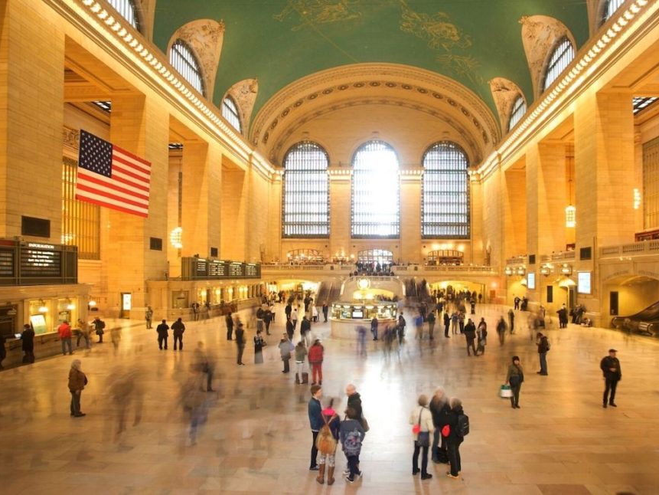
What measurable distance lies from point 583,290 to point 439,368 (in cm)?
1347

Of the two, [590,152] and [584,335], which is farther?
[590,152]

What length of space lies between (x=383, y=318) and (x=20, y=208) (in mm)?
11752

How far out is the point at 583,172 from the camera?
73.3ft

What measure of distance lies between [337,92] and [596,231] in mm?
27692

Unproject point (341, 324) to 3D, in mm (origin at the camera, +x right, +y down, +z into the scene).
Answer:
(446, 2715, 17452)

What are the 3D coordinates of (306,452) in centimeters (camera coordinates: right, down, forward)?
(-29, 264, 640)

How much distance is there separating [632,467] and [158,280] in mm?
20898

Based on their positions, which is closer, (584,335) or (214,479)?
(214,479)

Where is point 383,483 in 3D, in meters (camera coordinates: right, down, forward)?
(0.61, 2.64, 5.53)

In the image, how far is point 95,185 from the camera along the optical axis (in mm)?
17899

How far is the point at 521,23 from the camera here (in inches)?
1026

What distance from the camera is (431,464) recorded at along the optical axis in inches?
237

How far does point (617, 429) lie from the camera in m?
7.12

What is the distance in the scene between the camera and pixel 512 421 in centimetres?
758

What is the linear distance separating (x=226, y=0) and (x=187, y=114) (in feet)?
20.1

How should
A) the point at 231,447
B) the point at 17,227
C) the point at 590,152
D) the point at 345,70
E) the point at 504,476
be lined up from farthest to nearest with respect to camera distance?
the point at 345,70 > the point at 590,152 > the point at 17,227 > the point at 231,447 > the point at 504,476

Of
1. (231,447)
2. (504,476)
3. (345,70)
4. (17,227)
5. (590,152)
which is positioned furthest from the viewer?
(345,70)

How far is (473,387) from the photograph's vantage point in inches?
386

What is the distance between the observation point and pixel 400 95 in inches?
1718

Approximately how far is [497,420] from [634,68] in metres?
17.2

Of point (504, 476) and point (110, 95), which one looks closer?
point (504, 476)

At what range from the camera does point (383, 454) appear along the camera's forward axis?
252 inches
